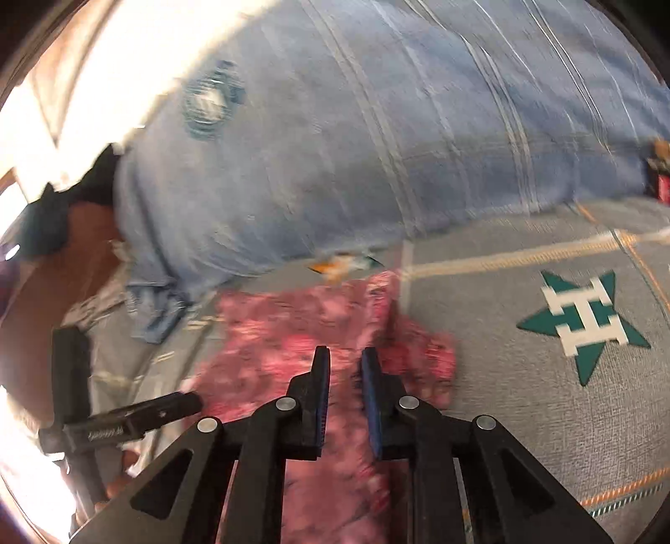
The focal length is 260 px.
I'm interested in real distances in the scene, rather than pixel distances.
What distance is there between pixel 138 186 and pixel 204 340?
0.424 m

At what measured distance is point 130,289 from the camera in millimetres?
478

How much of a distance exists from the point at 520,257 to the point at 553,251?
0.106 ft

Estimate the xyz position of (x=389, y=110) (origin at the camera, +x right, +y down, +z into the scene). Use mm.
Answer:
(62, -209, 253)

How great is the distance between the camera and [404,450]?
6.2 cm

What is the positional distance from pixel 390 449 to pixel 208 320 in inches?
14.68

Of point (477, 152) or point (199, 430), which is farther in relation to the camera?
point (477, 152)

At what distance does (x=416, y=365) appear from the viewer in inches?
5.67

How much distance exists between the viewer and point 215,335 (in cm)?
32.3

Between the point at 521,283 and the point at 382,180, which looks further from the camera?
the point at 382,180

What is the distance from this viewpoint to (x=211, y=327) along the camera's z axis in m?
0.346

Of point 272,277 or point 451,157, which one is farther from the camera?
point 272,277

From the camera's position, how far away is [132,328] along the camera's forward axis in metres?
0.444

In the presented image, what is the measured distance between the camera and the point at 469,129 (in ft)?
0.799

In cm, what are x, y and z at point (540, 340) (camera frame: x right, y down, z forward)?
(12.7, 3.4, 12.1)

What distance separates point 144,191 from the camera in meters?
0.431

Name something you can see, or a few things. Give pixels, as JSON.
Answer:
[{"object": "green star", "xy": [586, 322]}]

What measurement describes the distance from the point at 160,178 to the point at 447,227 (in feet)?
1.722
